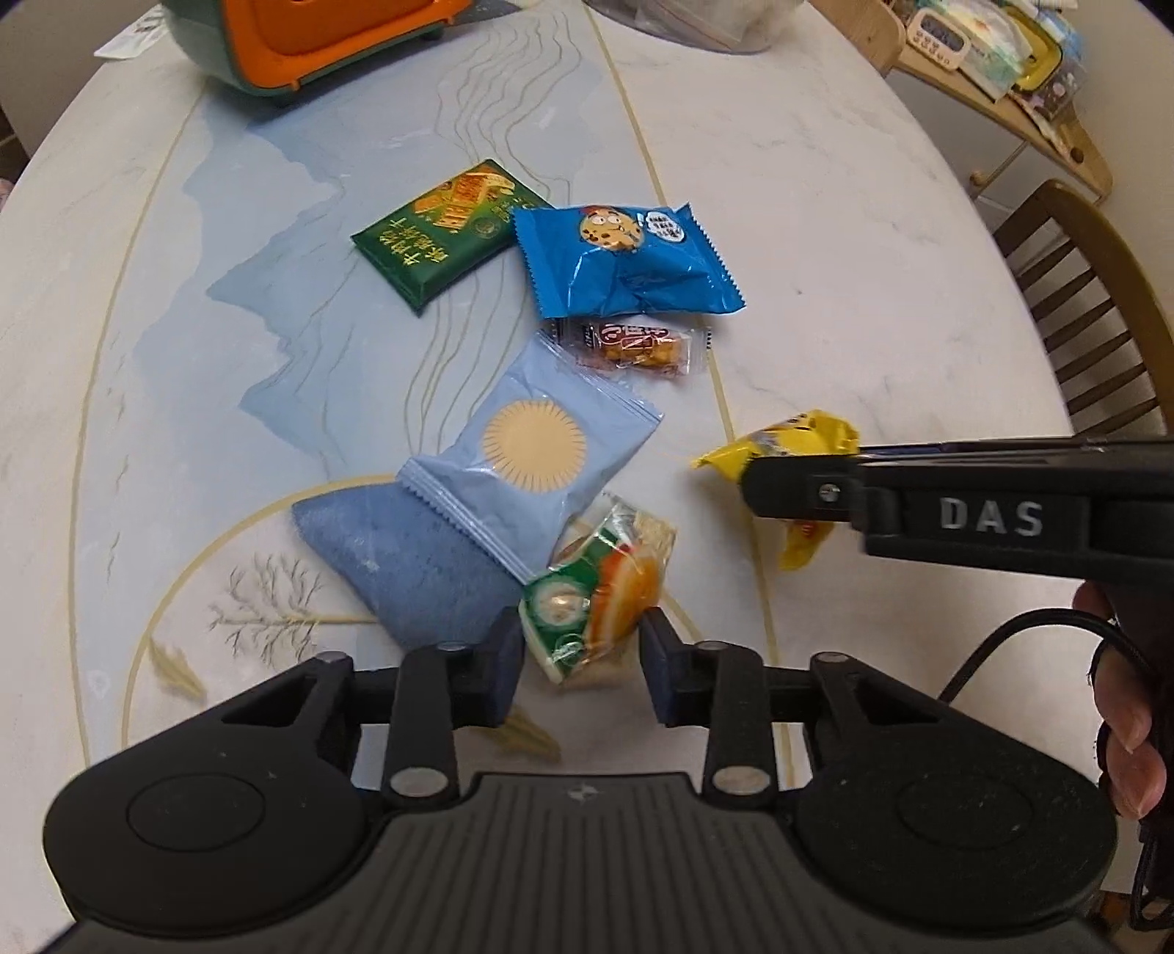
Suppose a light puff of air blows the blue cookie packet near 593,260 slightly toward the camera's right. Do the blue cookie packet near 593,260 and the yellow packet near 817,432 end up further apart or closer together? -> Closer together.
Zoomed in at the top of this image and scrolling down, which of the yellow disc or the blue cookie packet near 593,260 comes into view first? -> The blue cookie packet.
